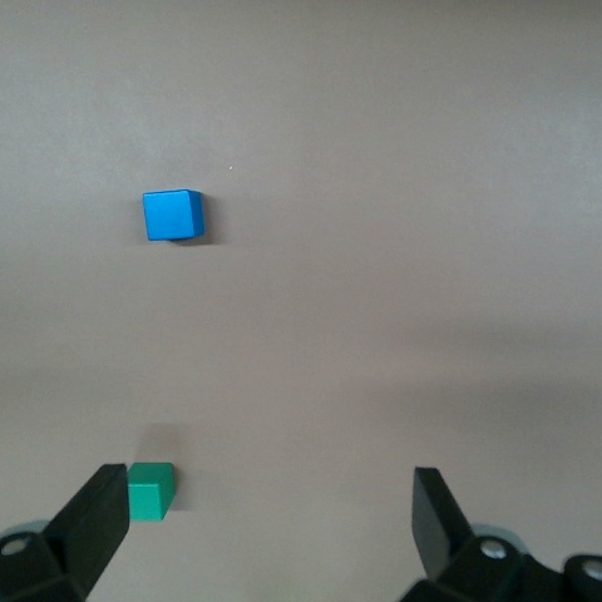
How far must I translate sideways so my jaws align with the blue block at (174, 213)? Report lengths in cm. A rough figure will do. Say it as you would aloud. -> Twelve centimetres to the left.
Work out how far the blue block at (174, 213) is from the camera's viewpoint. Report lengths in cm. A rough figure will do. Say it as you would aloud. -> Forty-nine centimetres.
